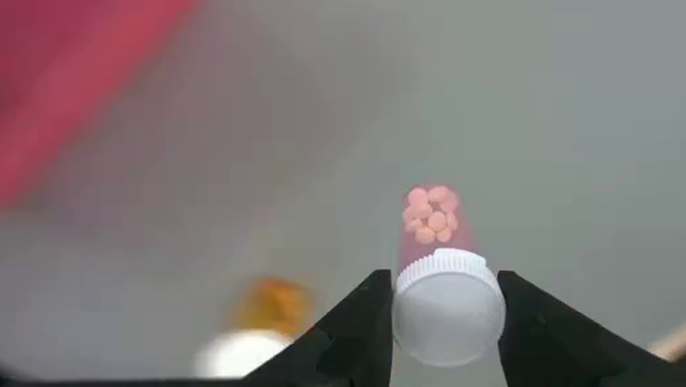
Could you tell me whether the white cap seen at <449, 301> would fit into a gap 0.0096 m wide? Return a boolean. False
